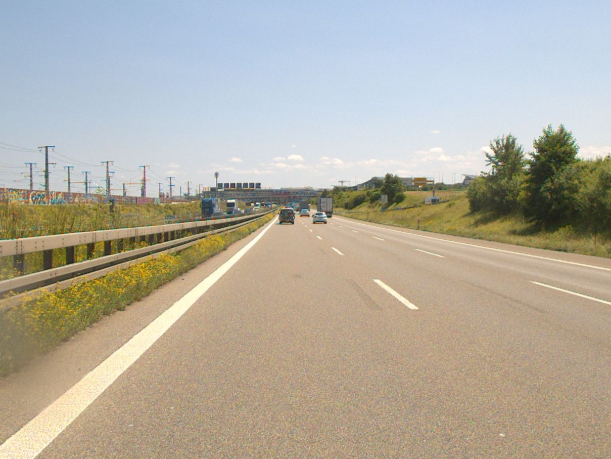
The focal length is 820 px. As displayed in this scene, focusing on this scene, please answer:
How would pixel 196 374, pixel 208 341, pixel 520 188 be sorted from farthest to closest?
pixel 520 188, pixel 208 341, pixel 196 374

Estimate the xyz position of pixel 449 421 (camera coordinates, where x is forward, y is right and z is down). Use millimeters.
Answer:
(6069, 1063, 1356)

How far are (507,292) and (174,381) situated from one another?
10126 mm

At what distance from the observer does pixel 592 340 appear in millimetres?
10060

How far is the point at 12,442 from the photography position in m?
5.39

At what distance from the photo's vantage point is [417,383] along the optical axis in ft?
24.4

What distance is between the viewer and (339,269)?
22.2 m

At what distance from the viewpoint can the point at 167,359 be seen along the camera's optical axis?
8437mm

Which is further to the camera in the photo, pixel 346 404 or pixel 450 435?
pixel 346 404

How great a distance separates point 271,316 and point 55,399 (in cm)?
566

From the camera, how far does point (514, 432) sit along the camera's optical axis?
5.84 m

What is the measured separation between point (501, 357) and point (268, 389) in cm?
298

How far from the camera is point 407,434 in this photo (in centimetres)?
571

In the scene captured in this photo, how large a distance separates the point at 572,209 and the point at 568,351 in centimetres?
5234

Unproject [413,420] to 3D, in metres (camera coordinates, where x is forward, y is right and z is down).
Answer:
(6.15, 0.81, 1.36)

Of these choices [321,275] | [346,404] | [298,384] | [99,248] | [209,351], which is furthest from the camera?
[321,275]

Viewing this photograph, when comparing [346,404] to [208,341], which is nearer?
[346,404]

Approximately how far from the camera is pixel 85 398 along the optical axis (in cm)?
674

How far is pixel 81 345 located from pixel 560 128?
59.9 meters

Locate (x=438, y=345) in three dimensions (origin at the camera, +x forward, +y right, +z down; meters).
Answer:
(9.46, 1.54, 1.28)

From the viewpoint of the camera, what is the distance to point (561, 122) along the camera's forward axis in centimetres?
6386

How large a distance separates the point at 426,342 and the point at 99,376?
13.2 feet

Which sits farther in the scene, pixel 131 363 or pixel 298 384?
pixel 131 363
